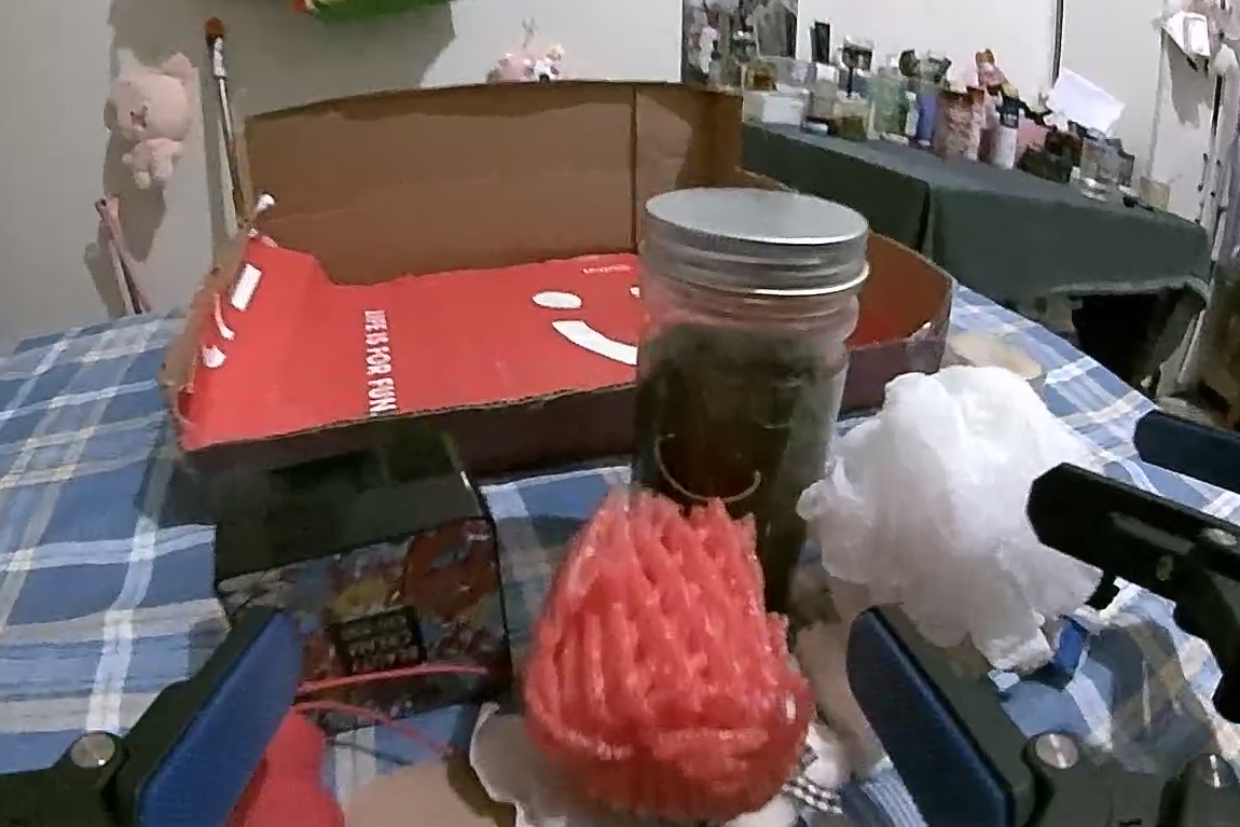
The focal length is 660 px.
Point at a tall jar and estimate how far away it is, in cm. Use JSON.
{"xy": [754, 278], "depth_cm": 13.7}
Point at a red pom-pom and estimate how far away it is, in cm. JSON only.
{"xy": [664, 688], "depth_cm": 11.5}
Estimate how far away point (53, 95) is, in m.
0.919
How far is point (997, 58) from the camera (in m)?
1.406
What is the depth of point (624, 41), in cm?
121.4
